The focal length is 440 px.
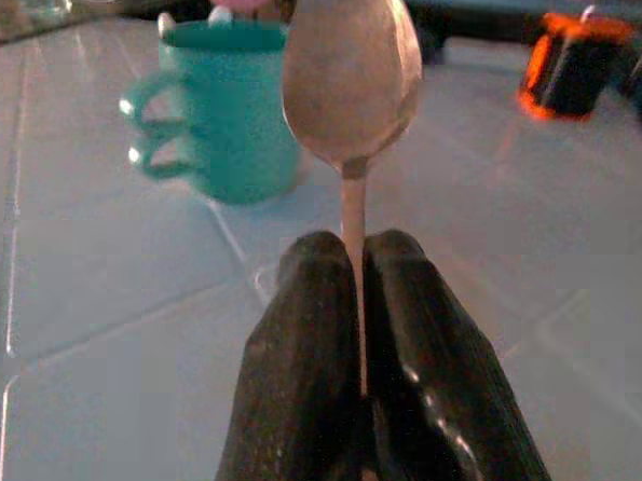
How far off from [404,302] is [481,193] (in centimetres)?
24.8

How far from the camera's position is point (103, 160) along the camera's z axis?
0.29m

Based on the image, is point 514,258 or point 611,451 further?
point 514,258

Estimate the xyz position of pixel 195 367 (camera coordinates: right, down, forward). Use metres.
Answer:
(-0.048, 0.049, 0.167)

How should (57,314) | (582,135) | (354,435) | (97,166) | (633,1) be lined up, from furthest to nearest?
(633,1)
(582,135)
(97,166)
(57,314)
(354,435)

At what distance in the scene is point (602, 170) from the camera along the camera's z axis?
1.109ft

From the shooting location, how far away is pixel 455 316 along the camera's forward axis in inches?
2.64

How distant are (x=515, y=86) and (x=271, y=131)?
0.38 m

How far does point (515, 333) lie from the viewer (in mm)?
196

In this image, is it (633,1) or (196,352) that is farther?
(633,1)

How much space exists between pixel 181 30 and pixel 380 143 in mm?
169

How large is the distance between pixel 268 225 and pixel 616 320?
17.9cm

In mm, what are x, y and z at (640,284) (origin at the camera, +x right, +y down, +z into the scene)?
(167, 23, 230)

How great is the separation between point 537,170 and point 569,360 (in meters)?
0.19

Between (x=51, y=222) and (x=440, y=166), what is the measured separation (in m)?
0.26

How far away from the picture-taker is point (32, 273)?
0.660ft

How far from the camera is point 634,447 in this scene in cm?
15.7

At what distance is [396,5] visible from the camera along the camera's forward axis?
4.46 inches

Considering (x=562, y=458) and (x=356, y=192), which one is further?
(x=562, y=458)

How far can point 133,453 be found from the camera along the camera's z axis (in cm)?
14.0

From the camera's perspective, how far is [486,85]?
19.03 inches

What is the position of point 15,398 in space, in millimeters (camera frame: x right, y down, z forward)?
(-108, 56, 152)

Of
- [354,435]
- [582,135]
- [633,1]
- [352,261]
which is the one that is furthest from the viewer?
[633,1]
